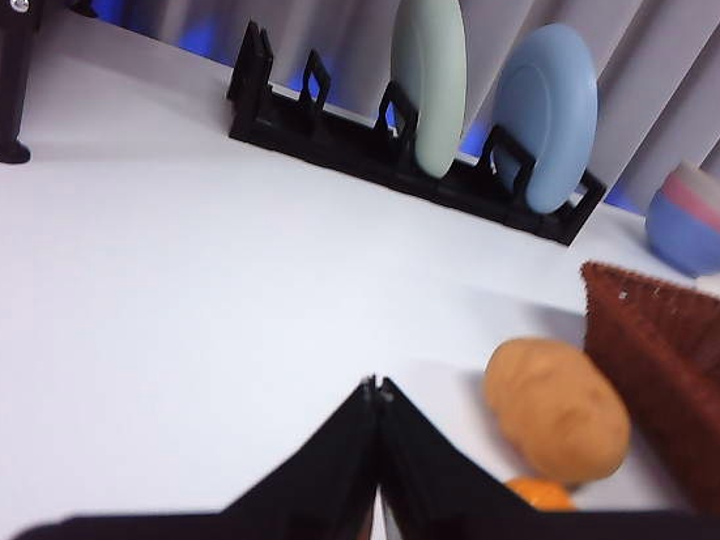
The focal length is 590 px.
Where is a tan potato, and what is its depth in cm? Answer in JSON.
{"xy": [557, 407], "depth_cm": 29.8}
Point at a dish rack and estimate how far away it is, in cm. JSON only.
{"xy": [272, 120], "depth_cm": 54.3}
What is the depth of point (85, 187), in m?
0.367
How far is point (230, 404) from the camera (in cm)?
27.3
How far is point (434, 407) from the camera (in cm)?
33.7
